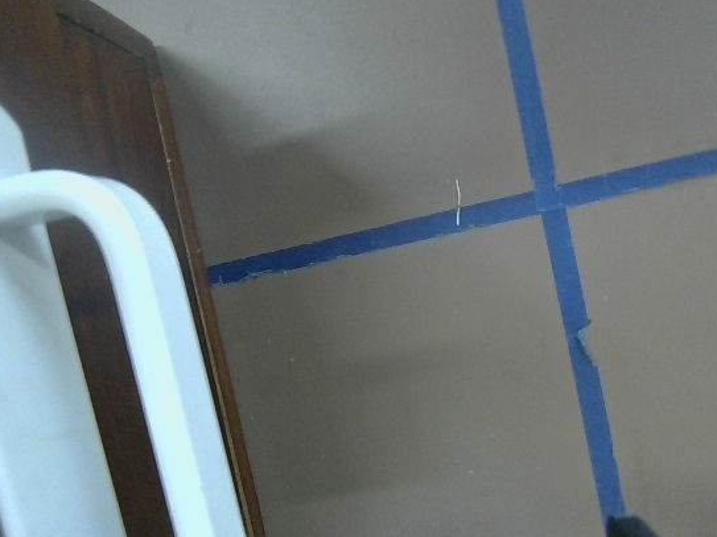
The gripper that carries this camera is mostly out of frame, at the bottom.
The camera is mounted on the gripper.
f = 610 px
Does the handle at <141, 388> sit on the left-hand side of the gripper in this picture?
Yes
